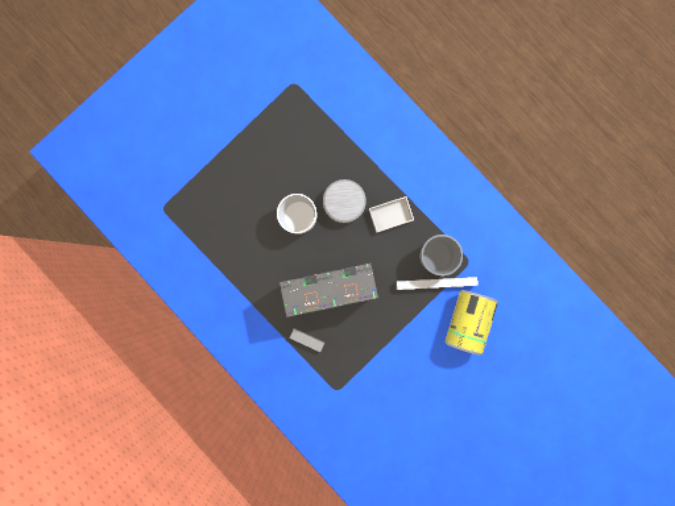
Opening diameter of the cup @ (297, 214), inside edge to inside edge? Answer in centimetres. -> 7.1 centimetres
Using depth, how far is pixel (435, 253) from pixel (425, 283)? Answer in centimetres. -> 6.8 centimetres
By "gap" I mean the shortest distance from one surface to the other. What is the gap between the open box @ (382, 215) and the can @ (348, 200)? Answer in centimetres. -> 0.9 centimetres
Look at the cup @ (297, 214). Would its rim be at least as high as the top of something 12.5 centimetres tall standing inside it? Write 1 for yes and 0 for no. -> 0
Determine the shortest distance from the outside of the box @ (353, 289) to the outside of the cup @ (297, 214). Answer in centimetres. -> 8.4 centimetres
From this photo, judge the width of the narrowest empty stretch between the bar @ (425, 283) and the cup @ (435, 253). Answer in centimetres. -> 1.1 centimetres
